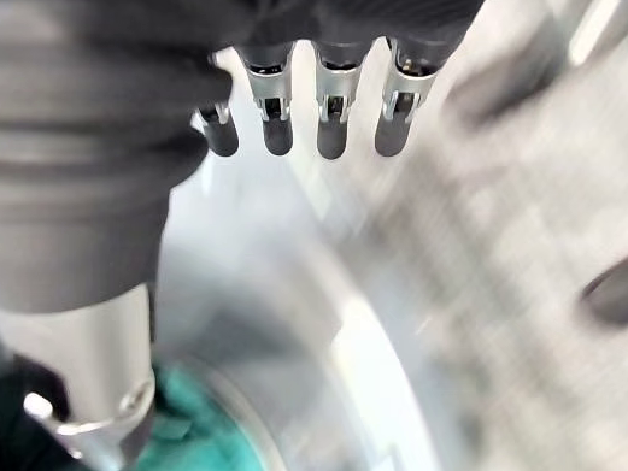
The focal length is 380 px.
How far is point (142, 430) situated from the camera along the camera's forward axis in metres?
0.068

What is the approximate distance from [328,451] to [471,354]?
326 mm

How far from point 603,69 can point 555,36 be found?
61 mm

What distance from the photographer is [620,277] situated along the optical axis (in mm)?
448

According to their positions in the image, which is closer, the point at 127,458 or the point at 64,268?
the point at 64,268

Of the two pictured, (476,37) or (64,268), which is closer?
(64,268)

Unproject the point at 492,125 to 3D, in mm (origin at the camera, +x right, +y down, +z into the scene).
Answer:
(212, -130, 463)

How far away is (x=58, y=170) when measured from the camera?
37 millimetres

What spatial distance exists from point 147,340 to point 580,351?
1.824 ft

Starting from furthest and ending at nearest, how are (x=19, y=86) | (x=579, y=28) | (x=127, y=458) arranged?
(x=579, y=28)
(x=127, y=458)
(x=19, y=86)

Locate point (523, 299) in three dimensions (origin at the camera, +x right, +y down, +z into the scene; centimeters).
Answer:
(25.8, 7.9, 47.7)

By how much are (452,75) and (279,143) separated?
1.263ft

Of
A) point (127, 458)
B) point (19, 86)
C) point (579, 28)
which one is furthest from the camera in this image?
point (579, 28)

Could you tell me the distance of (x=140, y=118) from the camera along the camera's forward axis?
1.72 inches

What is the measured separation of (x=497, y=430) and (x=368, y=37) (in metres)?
0.572

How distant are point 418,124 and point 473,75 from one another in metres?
0.079

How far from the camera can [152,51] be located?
1.68 inches

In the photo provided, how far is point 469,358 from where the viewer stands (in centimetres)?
50.3

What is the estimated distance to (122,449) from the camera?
6.2 cm

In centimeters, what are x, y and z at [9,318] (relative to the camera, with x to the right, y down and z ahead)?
(-3.3, 0.9, 4.1)

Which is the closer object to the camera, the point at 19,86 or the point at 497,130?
the point at 19,86

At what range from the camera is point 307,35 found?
82 millimetres

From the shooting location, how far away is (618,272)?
0.447 meters
